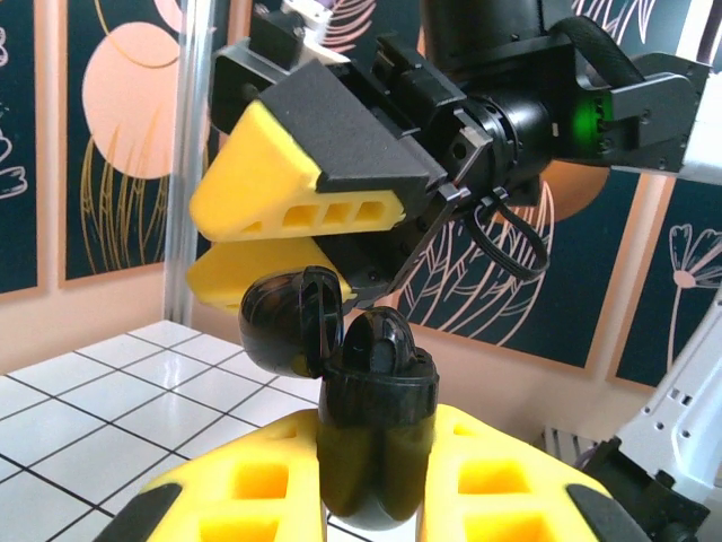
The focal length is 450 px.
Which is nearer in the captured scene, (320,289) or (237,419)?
(320,289)

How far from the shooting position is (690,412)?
351mm

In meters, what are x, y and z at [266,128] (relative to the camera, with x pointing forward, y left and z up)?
(0.125, 0.026, 0.041)

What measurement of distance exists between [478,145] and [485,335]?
2.011 ft

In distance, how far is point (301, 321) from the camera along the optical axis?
7.6 centimetres

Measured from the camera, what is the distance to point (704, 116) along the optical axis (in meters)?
0.24

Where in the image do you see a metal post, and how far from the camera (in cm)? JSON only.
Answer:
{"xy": [194, 169], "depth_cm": 85.2}

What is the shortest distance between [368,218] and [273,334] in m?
0.07

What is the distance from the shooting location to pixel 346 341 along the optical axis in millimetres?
77

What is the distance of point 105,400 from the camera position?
0.59 meters

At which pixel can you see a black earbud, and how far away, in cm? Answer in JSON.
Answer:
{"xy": [384, 344], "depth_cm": 7.2}

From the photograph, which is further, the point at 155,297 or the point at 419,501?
the point at 155,297

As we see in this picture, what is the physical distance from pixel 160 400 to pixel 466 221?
1.832 ft

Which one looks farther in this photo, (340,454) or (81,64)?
(81,64)

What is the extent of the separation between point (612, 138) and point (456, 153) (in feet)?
0.35

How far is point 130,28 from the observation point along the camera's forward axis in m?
0.69

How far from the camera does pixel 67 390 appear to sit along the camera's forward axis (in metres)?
0.60

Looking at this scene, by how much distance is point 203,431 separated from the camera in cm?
56.5

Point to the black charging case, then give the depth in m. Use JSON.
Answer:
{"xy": [372, 429], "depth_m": 0.068}

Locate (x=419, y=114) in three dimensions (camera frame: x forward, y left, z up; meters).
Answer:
(0.159, -0.022, 0.057)
